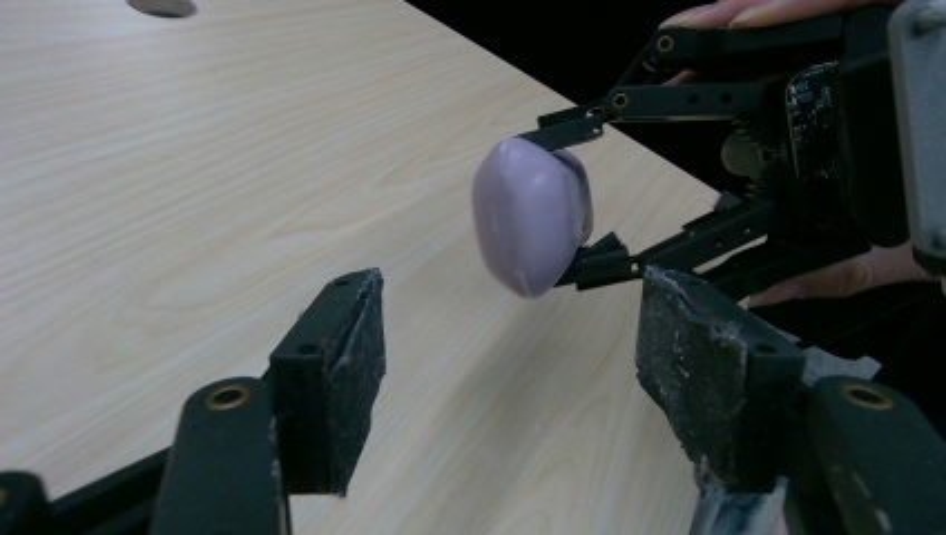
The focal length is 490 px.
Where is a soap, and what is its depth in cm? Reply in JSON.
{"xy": [532, 212], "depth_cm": 15.7}
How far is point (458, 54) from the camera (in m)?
0.538
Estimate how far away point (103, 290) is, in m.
0.224
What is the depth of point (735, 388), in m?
0.070
